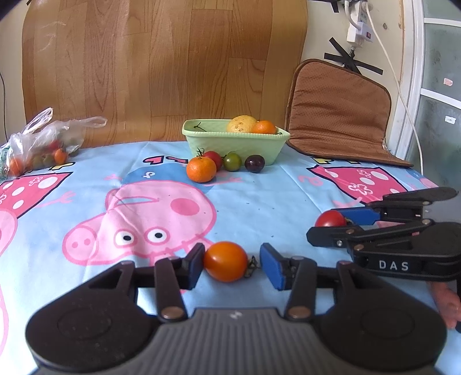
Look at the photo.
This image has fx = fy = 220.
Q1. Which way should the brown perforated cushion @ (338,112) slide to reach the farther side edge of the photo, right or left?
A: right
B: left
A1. B

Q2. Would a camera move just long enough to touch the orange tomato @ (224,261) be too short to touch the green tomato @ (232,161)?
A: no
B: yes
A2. B

